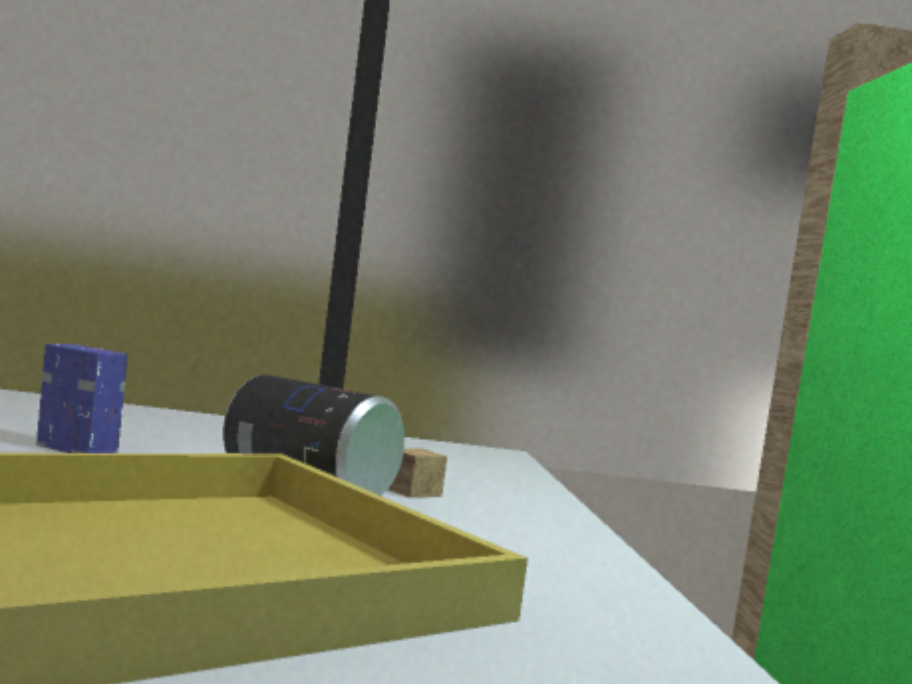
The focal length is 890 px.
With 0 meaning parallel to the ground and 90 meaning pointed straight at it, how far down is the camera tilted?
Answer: 1°.
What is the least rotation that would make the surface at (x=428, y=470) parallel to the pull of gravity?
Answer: 0°.
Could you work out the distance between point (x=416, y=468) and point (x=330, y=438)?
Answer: 92 mm.
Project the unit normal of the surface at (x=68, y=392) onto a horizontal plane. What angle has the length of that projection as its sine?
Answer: 90°.
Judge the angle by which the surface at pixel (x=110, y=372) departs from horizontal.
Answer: 90°.
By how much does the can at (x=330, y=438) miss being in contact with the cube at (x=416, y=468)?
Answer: 14 mm.
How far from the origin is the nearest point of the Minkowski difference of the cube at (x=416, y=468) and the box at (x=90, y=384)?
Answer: 199 mm.
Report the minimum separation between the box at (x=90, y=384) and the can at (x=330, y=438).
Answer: 88 mm.
